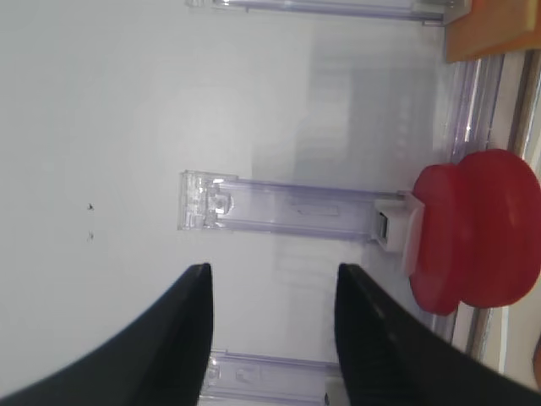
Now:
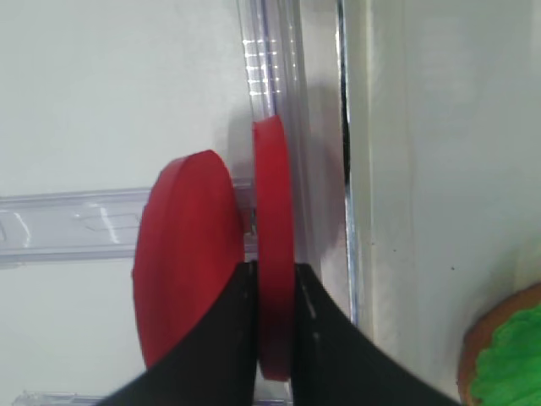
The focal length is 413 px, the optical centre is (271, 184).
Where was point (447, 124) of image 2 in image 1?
out of view
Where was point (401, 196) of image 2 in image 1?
hidden
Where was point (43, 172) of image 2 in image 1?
[281, 167]
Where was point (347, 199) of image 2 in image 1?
hidden
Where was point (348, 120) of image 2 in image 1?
hidden
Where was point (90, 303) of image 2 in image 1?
[276, 270]
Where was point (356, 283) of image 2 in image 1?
hidden
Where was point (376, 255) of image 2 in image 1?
hidden
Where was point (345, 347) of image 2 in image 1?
on the gripper
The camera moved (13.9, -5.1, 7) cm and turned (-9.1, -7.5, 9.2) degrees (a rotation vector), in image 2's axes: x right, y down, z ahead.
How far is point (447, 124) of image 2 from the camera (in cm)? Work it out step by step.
Match in image 1: out of view, so can't triangulate
Depth: about 15.8 cm
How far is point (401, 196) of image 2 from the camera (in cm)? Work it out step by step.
Match in image 1: hidden, so can't triangulate
Depth: about 17.2 cm
